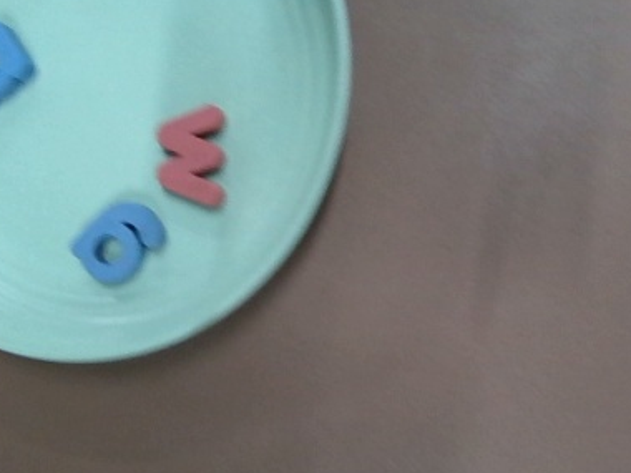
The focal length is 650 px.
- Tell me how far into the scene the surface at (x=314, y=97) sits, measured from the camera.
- Roughly 23.6 cm
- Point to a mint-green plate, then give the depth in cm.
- (x=301, y=2), 23.7 cm
